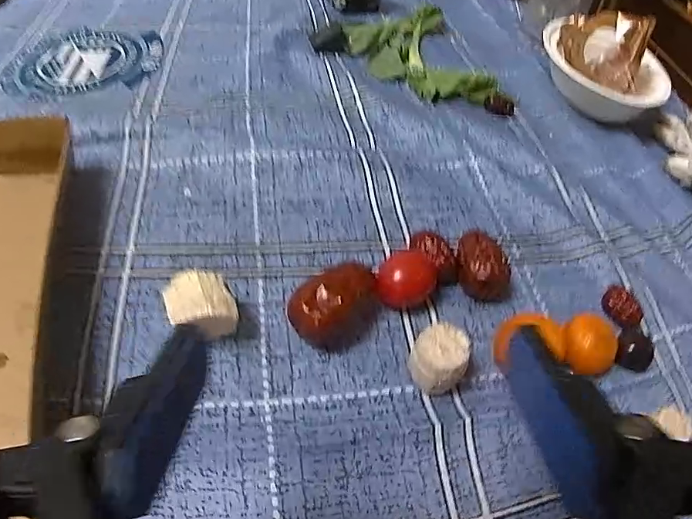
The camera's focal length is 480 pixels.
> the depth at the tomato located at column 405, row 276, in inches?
8.9
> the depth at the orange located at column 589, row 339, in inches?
8.4
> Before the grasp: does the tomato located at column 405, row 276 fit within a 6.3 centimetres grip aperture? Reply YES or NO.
YES
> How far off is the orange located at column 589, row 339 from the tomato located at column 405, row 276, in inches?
4.0
